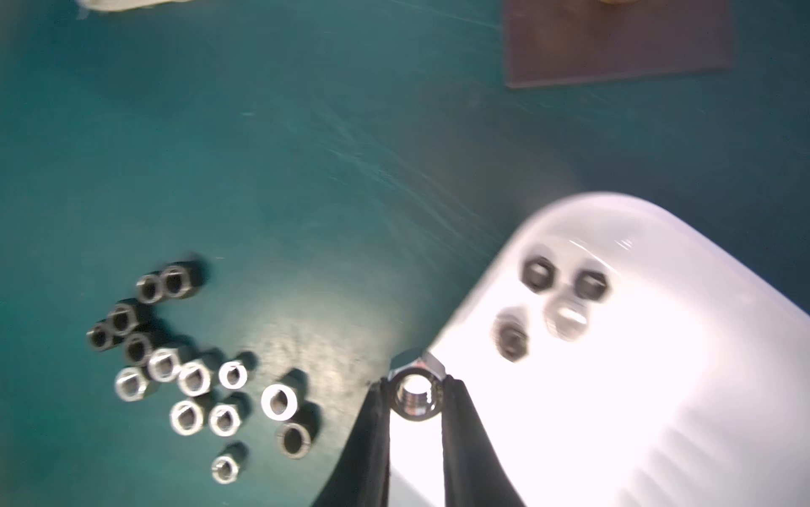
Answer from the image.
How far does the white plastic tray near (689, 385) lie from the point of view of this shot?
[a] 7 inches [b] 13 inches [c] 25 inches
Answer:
[a]
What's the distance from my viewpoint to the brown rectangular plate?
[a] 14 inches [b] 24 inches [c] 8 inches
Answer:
[c]
